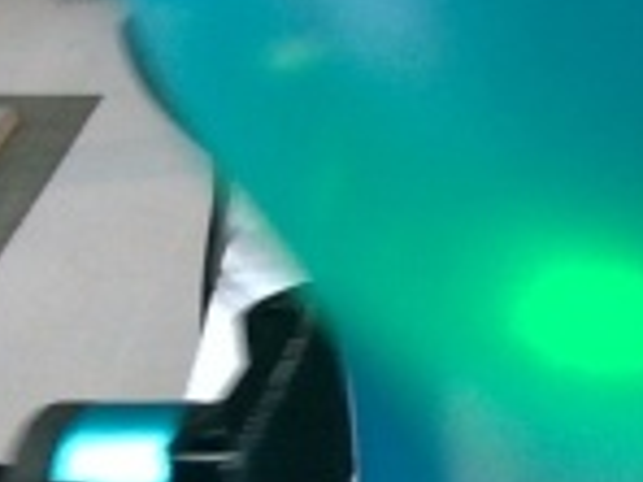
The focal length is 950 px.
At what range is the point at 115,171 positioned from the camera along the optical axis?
168.5cm

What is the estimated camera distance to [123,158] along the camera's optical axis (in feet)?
5.618

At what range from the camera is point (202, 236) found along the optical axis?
4.955 feet

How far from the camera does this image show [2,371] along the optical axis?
1344 millimetres

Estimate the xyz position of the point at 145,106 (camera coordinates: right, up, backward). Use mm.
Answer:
(-308, 244, -1841)

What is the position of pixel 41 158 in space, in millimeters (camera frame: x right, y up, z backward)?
(-463, 138, -1746)

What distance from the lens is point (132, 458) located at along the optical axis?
8.3cm

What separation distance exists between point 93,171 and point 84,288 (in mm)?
306

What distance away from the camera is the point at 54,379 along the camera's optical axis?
1.318m

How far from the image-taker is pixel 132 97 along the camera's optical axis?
1.864 m

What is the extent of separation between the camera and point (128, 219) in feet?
5.151

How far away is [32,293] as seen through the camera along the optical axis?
1464 millimetres

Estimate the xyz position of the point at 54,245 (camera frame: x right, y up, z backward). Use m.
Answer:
(-0.395, -0.010, -1.550)
